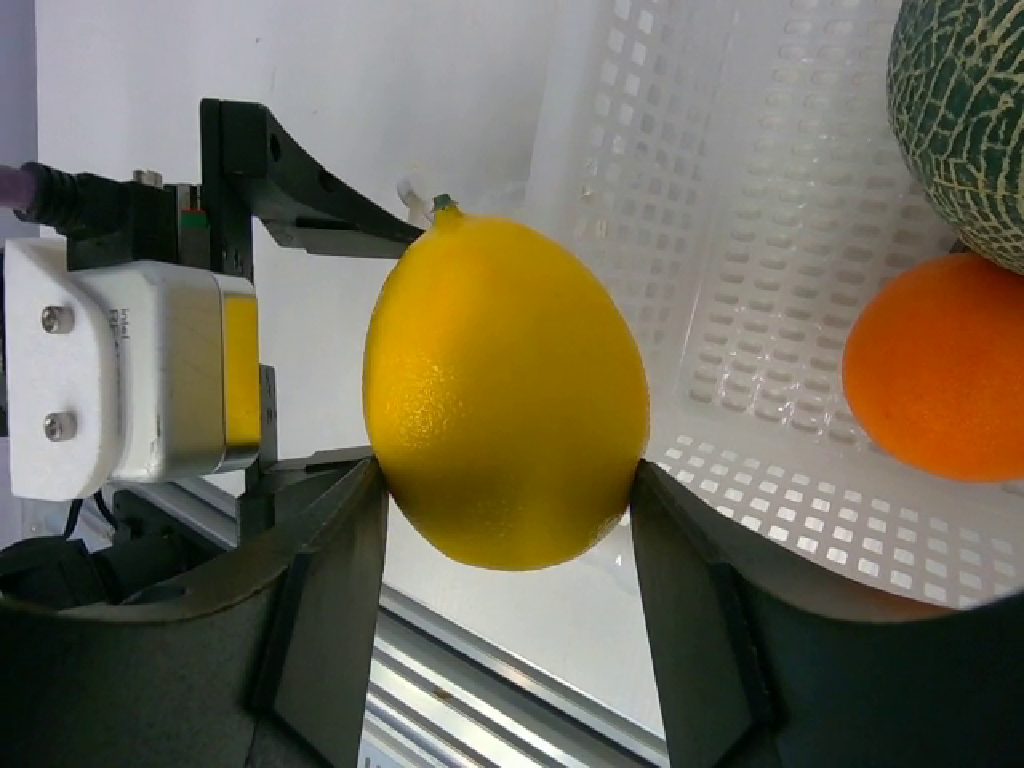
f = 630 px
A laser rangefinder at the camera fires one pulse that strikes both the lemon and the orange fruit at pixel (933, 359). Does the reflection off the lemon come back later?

no

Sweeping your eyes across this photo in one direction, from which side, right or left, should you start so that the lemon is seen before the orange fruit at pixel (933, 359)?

left

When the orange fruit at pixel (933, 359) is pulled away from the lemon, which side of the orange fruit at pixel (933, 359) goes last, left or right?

left

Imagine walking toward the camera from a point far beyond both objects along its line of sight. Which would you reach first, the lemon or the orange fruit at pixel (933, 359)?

the orange fruit

